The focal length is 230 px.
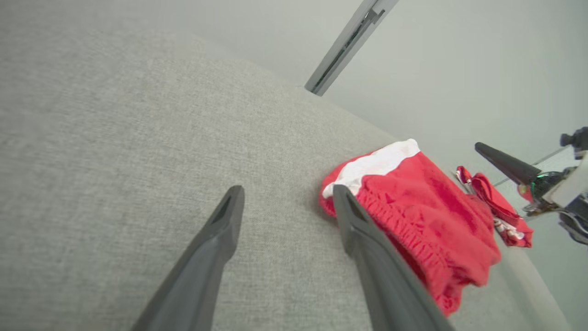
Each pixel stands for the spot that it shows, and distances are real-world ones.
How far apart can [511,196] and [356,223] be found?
135.1 centimetres

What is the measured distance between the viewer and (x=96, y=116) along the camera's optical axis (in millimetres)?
130

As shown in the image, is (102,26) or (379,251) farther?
(102,26)

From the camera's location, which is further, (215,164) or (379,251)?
(215,164)

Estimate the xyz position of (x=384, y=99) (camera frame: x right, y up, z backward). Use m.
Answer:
(0.290, 0.245, -0.720)

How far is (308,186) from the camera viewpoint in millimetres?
191

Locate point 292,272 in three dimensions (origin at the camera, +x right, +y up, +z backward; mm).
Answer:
(-1, -59, -137)

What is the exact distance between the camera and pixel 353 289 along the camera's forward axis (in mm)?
154

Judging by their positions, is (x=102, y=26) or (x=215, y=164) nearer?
(x=215, y=164)

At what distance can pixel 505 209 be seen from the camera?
16.92 inches

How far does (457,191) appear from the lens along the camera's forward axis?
285 mm

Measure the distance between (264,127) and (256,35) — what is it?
46.8cm

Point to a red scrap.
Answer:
(494, 207)

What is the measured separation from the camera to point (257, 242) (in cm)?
13.7

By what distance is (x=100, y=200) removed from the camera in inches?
4.19

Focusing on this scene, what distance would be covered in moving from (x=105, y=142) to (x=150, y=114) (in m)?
0.036

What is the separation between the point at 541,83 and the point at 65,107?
3.773 ft

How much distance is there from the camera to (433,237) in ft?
0.548
